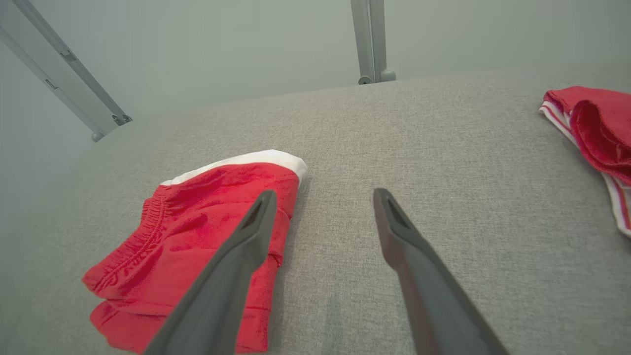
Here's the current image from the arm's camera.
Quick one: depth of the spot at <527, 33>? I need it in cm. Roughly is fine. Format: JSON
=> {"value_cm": 47}
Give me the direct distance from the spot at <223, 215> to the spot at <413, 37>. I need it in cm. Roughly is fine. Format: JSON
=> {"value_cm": 58}
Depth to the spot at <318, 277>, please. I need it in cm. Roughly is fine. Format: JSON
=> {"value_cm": 18}
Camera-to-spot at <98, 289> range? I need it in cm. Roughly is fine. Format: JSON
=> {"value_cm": 18}
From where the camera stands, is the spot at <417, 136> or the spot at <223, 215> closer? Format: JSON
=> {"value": "spot at <223, 215>"}
